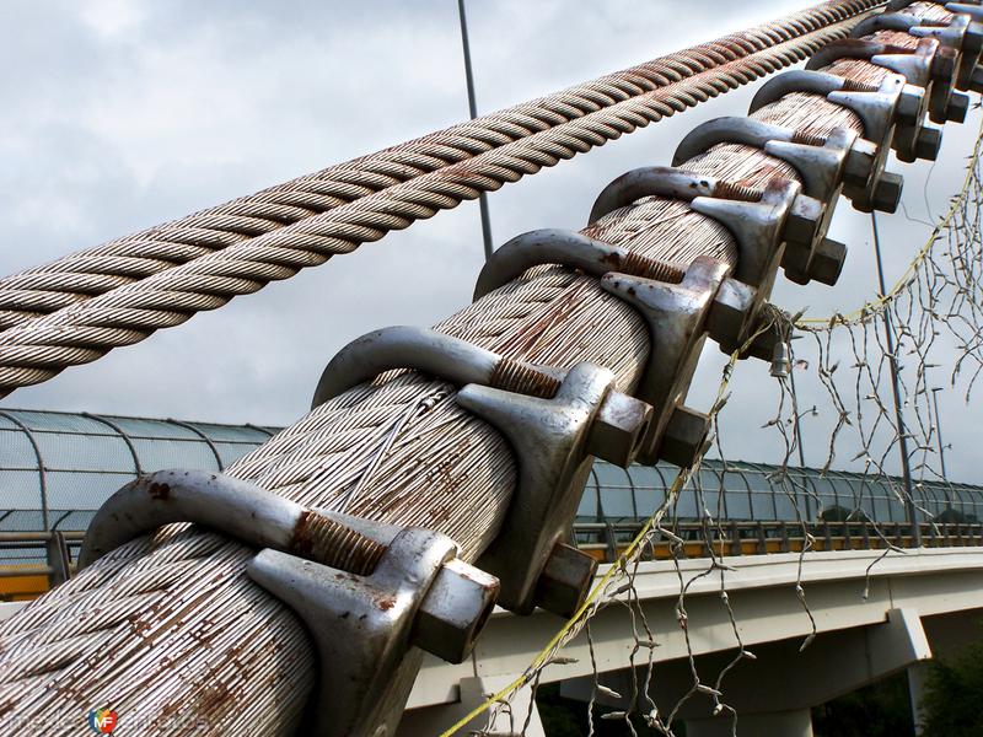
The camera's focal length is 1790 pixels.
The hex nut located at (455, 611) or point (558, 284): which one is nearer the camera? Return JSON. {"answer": "hex nut located at (455, 611)"}
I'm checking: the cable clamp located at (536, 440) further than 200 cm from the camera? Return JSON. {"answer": false}
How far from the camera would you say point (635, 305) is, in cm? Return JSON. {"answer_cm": 122.0}
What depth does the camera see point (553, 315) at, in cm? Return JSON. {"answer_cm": 119.5}
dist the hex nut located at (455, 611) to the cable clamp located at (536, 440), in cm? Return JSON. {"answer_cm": 16.0}
